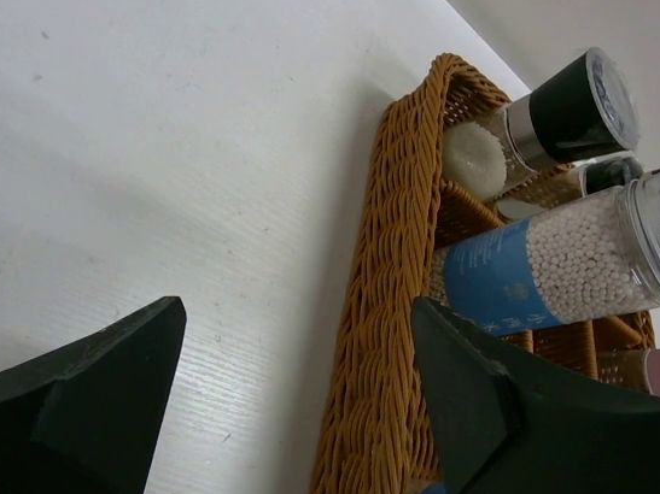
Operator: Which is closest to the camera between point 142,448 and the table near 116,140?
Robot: point 142,448
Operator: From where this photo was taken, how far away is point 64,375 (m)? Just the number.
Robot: 0.081
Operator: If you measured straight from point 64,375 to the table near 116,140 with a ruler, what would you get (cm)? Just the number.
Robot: 16.7
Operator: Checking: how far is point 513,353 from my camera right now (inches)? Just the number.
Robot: 3.8
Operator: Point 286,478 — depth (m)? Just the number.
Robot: 0.223
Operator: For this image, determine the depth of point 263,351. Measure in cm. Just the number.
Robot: 23.7
